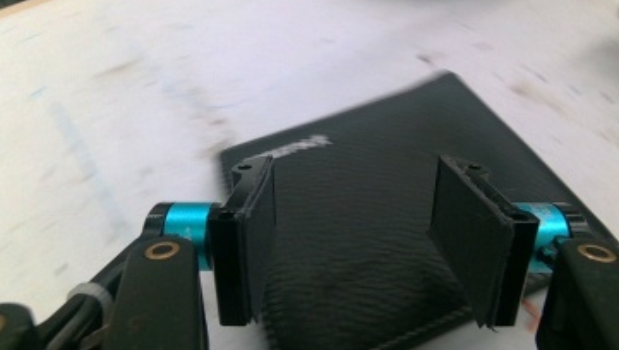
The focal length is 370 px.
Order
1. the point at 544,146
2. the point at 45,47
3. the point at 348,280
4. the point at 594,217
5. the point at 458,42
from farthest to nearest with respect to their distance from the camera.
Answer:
the point at 45,47 > the point at 458,42 > the point at 544,146 > the point at 594,217 > the point at 348,280

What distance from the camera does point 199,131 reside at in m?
0.186

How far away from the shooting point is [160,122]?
0.633ft

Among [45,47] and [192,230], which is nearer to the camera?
[192,230]

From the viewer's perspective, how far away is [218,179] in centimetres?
16.6

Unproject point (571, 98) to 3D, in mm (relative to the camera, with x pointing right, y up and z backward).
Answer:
(126, 37, -174)

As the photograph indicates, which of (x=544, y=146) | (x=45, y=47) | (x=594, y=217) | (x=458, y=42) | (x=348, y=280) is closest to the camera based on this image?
(x=348, y=280)

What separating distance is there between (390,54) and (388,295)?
148 millimetres

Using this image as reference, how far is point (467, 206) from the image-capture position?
0.088 m

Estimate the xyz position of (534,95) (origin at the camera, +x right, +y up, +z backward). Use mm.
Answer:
(110, 39, -178)

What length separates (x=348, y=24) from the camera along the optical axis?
232mm

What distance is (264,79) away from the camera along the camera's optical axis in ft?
0.678

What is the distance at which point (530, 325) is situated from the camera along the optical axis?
0.103 metres

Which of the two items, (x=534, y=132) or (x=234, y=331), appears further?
(x=534, y=132)

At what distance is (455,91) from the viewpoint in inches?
7.25

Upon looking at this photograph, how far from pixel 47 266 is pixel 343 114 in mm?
140

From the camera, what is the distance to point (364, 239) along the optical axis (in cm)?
12.7

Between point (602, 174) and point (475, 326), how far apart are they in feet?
0.287

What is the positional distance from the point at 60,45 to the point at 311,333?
0.256 m

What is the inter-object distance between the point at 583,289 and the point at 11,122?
257 mm

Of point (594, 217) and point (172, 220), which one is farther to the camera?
point (594, 217)

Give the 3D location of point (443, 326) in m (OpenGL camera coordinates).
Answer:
(0.043, -0.048, -0.116)

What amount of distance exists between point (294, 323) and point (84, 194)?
4.69 inches
